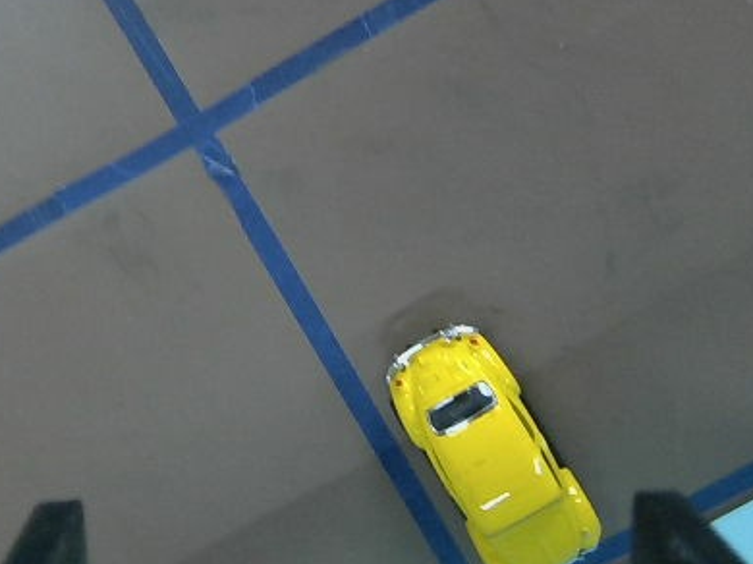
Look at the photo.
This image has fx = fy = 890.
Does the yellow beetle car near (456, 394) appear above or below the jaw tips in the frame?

Above.

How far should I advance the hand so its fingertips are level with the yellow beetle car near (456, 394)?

About 17.5 centimetres.

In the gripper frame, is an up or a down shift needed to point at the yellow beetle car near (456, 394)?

Down.

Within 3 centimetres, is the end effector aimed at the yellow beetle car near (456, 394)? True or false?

False.

